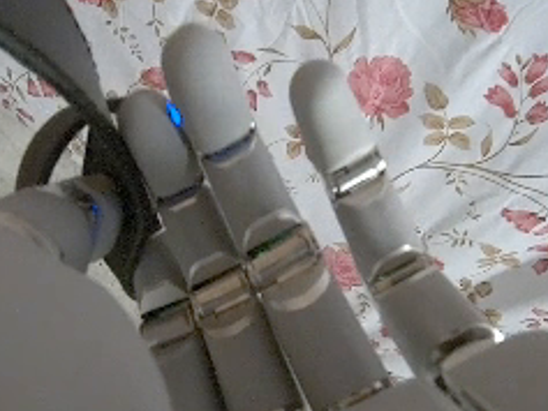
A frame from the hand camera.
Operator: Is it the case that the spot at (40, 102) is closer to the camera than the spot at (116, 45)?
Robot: No
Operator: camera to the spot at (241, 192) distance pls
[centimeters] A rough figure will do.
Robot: 11 cm
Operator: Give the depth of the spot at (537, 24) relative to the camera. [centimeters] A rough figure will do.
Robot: 43 cm
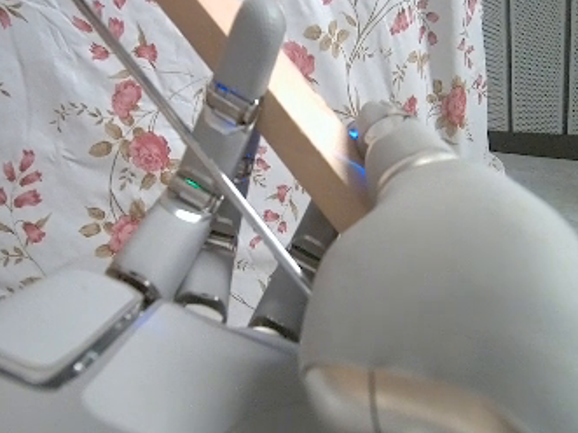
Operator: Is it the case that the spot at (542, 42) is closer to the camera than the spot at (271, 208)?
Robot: No
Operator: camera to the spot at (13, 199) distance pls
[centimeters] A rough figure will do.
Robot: 45 cm
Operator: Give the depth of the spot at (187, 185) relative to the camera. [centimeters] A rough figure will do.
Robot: 11 cm
